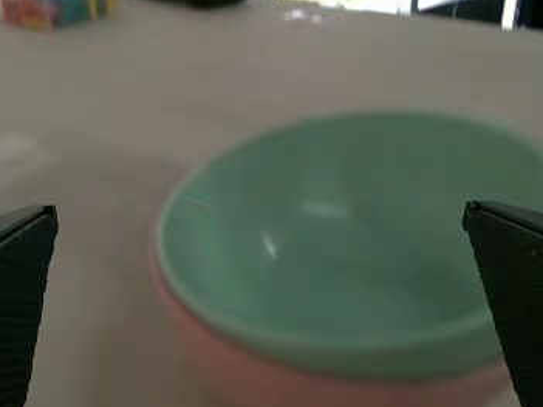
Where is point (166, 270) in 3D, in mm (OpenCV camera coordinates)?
(-34, 21, 195)

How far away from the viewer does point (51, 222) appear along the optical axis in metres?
0.100

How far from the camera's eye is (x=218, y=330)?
0.171 m

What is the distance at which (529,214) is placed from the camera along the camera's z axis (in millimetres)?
96

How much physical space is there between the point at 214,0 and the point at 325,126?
56.8 centimetres

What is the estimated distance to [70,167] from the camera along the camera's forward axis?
38.2 centimetres

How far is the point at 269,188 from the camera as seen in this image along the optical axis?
0.866 ft

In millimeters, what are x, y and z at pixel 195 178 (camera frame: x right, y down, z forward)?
(-30, -10, 241)

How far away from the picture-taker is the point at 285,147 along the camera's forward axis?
10.36 inches

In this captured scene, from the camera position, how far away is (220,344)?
0.175 meters

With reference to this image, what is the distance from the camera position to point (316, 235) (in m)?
0.267

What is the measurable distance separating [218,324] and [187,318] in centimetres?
1.4

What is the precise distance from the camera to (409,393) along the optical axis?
6.44 inches

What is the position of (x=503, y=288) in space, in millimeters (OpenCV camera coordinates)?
(35, 13, 97)
